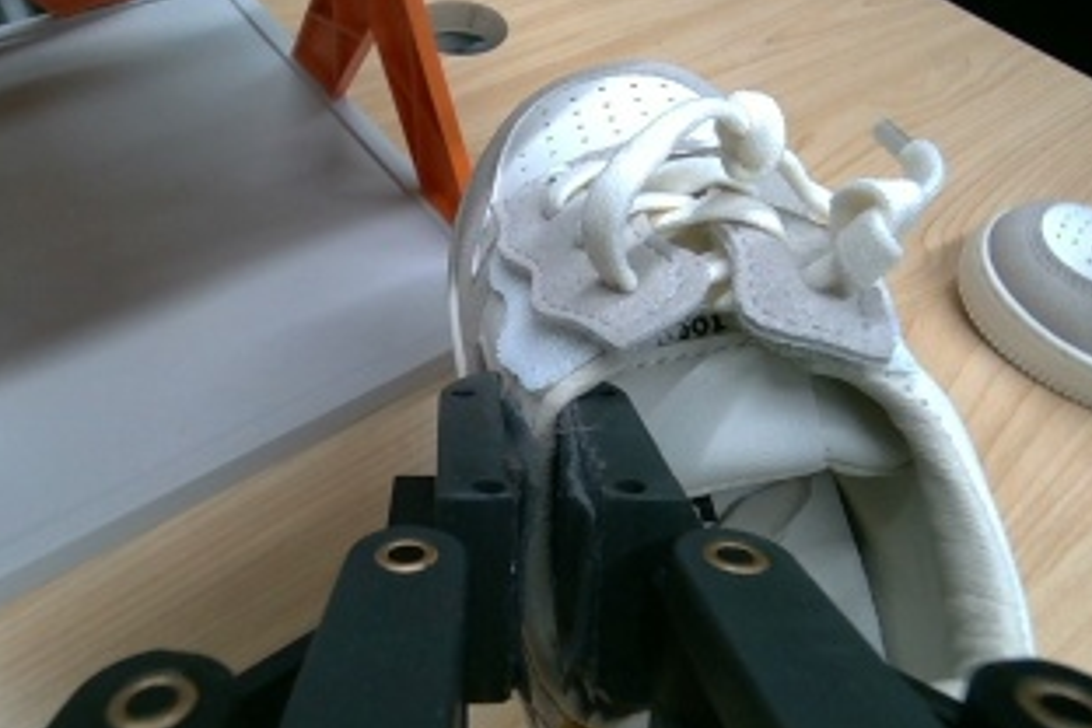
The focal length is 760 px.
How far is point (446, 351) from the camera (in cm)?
24.6
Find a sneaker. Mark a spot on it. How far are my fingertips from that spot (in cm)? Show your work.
Where the fingertips would meet: at (520, 435), depth ≈ 11.2 cm
Sneaker: at (1076, 274), depth ≈ 24.5 cm
Ahead = object depth - fingertip depth = 24.5 - 11.2 = 13.3 cm
Right of the fingertips ≈ 19.4 cm
Down from the fingertips ≈ -4.5 cm
Distance = √(ahead² + right² + down²) = √(13.3² + 19.4² + (-4.5)²) = 23.9 cm
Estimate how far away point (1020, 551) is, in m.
0.23
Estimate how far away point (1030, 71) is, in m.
0.37
